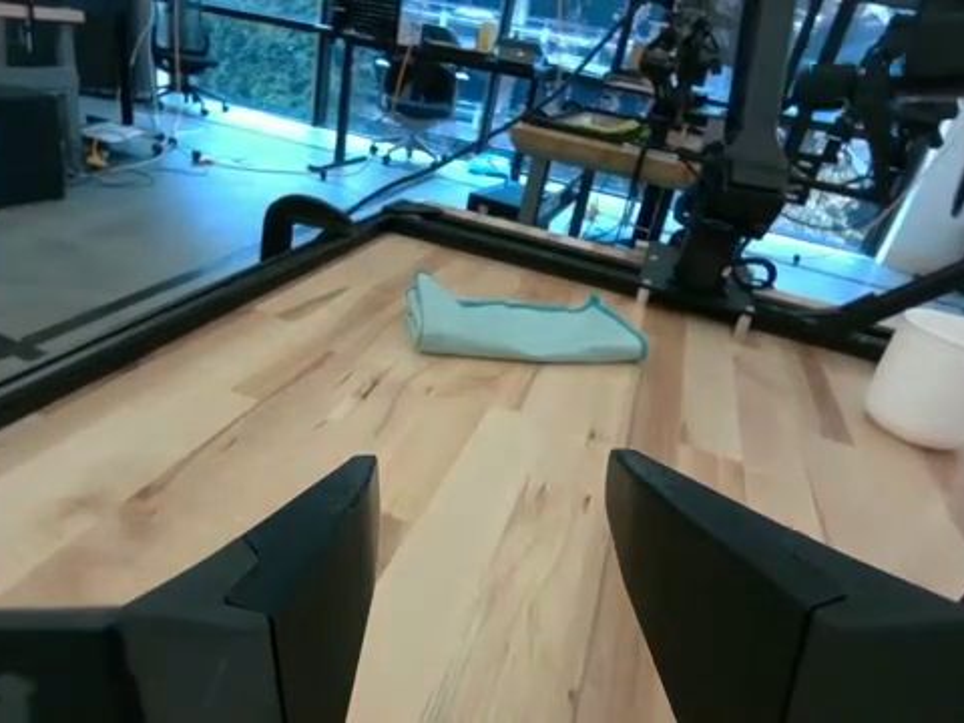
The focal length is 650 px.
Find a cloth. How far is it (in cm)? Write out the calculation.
Location: (497, 330)
Edges: (407, 310), (648, 343)
Apparent size = sqrt((648 - 407)^2 + (343 - 310)^2) = 243 px
Real size ≈ 21.2 cm
Distance = focal length * real size / apparent size = 650 * 21.2 / 243 = 56.7 cm
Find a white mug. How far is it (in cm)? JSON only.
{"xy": [952, 368], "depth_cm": 48.2}
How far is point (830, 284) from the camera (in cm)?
359.9
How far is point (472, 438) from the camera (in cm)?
42.4
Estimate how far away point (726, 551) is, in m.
0.07
